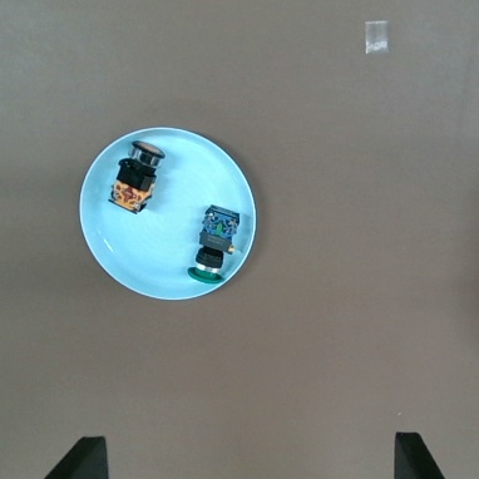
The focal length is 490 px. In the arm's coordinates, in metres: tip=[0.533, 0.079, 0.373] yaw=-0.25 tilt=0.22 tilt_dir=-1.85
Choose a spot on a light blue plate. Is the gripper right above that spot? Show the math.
Light blue plate: at (146, 248)
Where the gripper would land: (275, 209)
Error right in the image: about -0.146 m
Error up in the image: about -0.040 m
Image right, in the arm's axes = (cos(yaw), sin(yaw)) = (cos(-0.25), sin(-0.25)) = (0.969, -0.247)
Image up, in the arm's axes = (-sin(yaw), cos(yaw)) = (0.247, 0.969)
Move = error right * image right + error up * image up = -0.146 * (0.969, -0.247) + (-0.040) * (0.247, 0.969) = (-0.151, -0.003) m
New position = tip + move = (0.533, 0.079) + (-0.151, -0.003) = (0.382, 0.076) m
Length of the move = sqrt((-0.151)^2 + (-0.003)^2) = 0.151 m
Lined up (within 0.02 m)? 0.151 >= 0.02, so no
